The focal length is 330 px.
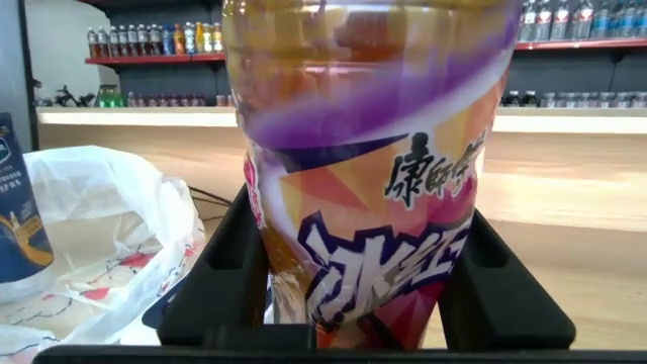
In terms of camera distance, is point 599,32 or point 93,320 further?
point 599,32

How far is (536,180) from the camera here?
1.578ft

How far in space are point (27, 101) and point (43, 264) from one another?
350 mm

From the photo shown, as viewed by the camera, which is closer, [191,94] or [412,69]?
[412,69]

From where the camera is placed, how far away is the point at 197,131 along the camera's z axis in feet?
2.002

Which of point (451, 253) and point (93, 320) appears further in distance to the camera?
point (93, 320)

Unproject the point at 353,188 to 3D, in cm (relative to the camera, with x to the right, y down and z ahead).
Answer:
(0.6, 0.2, 6.6)

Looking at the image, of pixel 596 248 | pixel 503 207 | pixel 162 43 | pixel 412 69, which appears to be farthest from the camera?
pixel 162 43

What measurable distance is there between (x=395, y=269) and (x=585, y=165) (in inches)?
20.64

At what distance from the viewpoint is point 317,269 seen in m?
0.078

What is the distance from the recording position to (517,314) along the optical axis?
0.066 metres

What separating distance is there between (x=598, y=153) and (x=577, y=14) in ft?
4.462

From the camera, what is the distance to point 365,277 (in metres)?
0.077

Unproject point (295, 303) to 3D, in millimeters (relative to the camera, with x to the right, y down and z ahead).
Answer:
(-7, 34, 91)

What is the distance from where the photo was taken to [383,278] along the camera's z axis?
0.255ft

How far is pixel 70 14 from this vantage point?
208.4 centimetres

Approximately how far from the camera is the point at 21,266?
0.350 m

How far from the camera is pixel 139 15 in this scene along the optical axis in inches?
70.60

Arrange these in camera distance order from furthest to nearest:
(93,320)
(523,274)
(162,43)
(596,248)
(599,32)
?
(162,43), (599,32), (596,248), (93,320), (523,274)

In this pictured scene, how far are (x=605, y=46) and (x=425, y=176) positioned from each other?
191.0cm

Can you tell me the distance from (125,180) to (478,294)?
45.8 centimetres

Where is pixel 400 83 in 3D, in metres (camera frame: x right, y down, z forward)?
(0.013, -0.016, 0.056)

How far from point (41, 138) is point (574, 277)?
89.4cm
